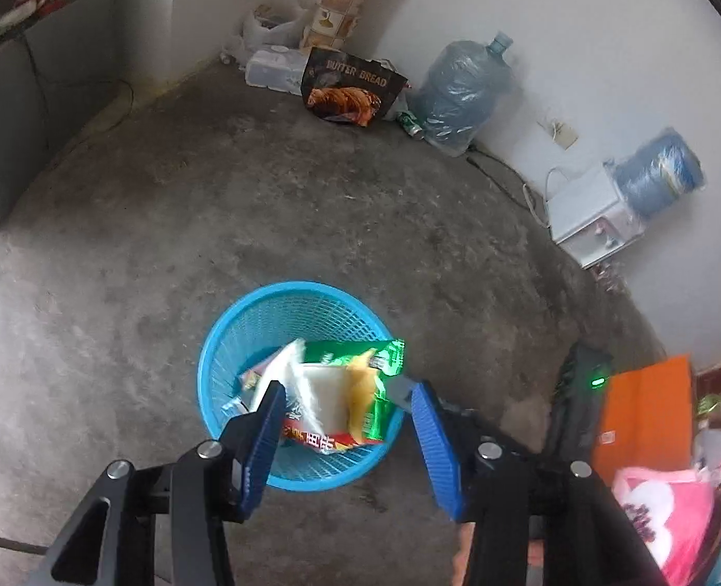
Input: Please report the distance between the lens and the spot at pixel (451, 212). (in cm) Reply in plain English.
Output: The estimated depth of the spot at pixel (451, 212) from the camera is 89.7 centimetres.
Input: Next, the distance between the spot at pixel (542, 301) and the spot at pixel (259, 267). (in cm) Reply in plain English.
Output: Measured point to point, the spot at pixel (542, 301) and the spot at pixel (259, 267) are 86.6 centimetres apart.
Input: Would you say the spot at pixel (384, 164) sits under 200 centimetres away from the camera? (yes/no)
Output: Yes
